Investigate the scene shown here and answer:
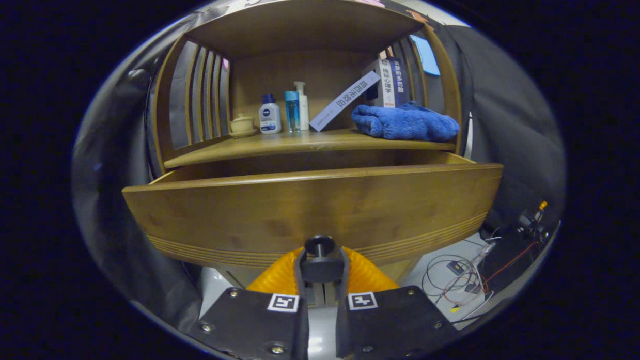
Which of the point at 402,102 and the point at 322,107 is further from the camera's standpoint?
the point at 322,107

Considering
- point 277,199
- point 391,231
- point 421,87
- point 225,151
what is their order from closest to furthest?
1. point 277,199
2. point 391,231
3. point 225,151
4. point 421,87

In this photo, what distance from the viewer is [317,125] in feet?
1.264

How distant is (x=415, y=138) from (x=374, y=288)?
248mm

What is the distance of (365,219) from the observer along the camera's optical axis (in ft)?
0.468

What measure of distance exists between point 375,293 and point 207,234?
165mm

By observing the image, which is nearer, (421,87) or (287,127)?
(421,87)

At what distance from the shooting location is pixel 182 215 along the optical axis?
132mm

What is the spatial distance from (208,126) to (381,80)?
18.78 inches

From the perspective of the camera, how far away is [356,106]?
1.661 feet

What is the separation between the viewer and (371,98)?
432 mm

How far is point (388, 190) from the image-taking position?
13.4 cm

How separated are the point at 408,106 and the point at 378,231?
1.118 feet

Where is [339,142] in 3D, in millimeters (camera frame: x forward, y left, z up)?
(223, -26, 58)

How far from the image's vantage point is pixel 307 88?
1.561ft

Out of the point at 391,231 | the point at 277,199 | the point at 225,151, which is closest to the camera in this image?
the point at 277,199

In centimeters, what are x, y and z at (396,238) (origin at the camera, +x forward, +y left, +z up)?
(15.4, -8.0, -7.0)

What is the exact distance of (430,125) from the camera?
0.699 ft

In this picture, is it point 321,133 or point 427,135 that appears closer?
point 427,135

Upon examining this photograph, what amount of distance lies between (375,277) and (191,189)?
0.169m

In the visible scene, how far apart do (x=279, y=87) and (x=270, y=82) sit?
37 mm

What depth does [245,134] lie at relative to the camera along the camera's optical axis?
1.425 ft

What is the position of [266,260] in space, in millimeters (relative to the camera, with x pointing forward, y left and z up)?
(145, 54, -90)
